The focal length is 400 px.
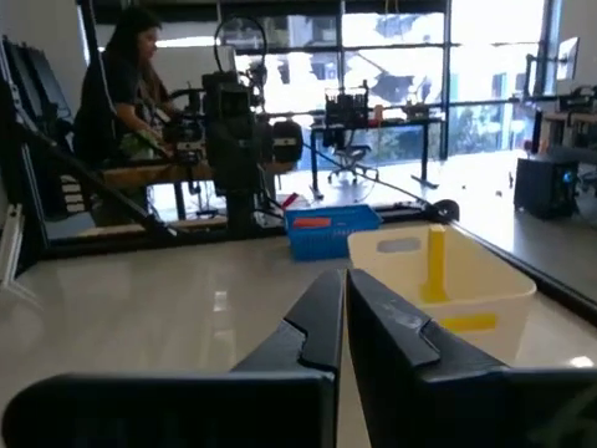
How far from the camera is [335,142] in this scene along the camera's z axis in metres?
4.023

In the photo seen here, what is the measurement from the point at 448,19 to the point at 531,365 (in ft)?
14.841

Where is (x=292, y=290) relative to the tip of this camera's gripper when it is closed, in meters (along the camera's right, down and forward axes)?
(-0.021, 0.070, 0.432)

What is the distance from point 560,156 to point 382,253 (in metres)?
3.488

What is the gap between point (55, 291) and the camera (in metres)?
0.588

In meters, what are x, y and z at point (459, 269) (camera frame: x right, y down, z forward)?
(0.189, 0.053, 0.469)

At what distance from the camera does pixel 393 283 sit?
0.507 metres

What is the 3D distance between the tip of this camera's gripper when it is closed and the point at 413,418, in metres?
0.050

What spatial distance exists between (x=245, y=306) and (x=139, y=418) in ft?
1.586

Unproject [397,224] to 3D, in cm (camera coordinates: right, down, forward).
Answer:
(19.1, 0.1, 77.5)

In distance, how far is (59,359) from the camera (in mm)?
427

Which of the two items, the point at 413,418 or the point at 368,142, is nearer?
the point at 413,418

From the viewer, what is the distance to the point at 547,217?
311.9cm

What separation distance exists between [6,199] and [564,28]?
4641mm

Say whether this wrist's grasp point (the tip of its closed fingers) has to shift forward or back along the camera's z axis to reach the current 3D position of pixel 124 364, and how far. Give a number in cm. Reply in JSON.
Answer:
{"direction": "forward", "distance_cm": 30.2}

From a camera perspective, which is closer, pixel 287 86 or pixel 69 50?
pixel 69 50

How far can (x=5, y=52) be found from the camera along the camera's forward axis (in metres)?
0.667

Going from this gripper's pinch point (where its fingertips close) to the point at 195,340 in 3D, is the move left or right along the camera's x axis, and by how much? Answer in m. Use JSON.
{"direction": "left", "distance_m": 0.125}

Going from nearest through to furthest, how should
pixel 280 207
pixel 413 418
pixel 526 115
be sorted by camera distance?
pixel 413 418 < pixel 280 207 < pixel 526 115

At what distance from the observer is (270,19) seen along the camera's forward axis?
154.18 inches

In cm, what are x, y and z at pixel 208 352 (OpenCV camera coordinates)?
(-9.2, 13.2, 41.9)

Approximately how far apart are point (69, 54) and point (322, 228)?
346.9 cm

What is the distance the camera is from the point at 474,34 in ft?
13.443

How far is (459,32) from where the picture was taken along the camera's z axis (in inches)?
160.78

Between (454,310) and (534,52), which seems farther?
(534,52)

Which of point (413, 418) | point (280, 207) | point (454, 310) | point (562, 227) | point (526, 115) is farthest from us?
point (526, 115)

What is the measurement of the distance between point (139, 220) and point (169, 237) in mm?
58
